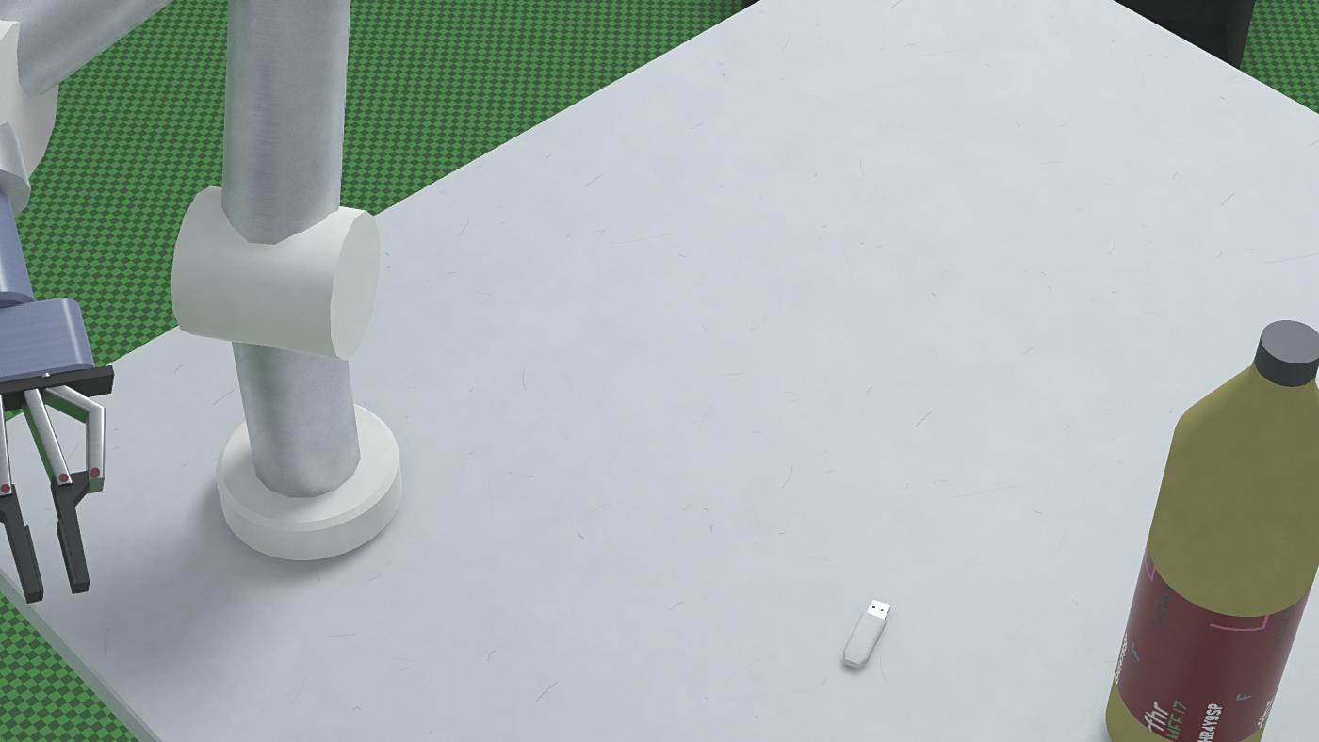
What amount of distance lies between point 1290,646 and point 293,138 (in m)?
0.606

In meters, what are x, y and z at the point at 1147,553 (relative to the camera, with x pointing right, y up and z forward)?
(0.260, -0.097, 1.190)

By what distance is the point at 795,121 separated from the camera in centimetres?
168.6

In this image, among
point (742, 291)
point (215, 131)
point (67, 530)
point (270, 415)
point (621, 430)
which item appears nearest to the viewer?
point (67, 530)

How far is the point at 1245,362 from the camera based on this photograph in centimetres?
150.6

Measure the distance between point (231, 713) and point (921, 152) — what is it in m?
0.680

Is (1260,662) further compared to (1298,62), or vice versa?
(1298,62)

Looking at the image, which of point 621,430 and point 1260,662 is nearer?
point 1260,662

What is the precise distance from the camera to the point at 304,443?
1.335 meters

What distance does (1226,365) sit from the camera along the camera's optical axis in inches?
59.21

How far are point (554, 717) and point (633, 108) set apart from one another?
1.866 ft

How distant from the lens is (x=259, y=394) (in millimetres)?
1310

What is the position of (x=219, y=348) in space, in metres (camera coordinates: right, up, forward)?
(-0.298, 0.015, 1.510)

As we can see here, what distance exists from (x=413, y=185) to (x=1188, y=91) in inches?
61.54

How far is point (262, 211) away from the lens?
1.235 m

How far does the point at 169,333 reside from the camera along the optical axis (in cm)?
152.0

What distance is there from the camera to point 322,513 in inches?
53.53
